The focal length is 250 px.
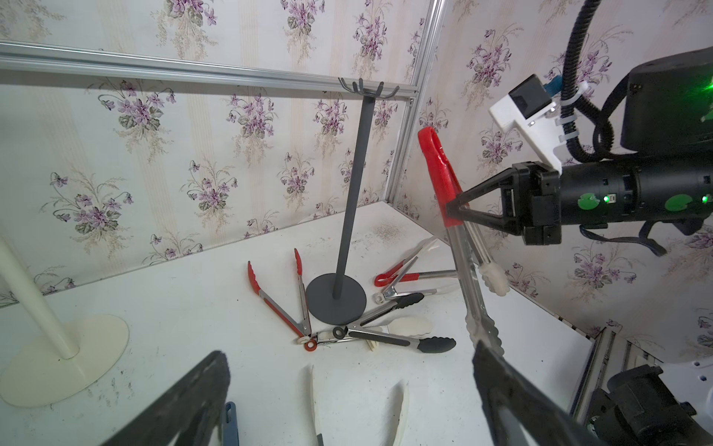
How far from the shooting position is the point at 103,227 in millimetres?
502

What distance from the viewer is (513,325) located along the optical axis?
0.587 metres

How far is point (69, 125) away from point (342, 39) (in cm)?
58.6

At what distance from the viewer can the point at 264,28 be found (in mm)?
537

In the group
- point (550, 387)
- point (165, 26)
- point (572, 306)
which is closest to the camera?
point (165, 26)

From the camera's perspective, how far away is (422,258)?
0.740 metres

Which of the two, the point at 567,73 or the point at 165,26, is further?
the point at 165,26

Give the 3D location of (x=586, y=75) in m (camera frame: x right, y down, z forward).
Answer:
(0.537, -0.309, 0.570)

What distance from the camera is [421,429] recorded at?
15.25 inches

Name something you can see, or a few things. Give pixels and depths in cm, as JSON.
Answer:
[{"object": "dark rack", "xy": [353, 193], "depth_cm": 43.2}]

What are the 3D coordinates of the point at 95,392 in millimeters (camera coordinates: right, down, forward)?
(-369, 233, 360)

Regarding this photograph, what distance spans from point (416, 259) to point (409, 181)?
1.386 ft

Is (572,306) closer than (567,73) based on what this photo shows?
No

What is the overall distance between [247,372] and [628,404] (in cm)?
57.1

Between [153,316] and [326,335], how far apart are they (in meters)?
0.325

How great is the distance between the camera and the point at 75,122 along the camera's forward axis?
0.413 m

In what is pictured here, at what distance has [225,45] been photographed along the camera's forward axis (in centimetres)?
50.6

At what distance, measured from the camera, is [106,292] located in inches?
19.09
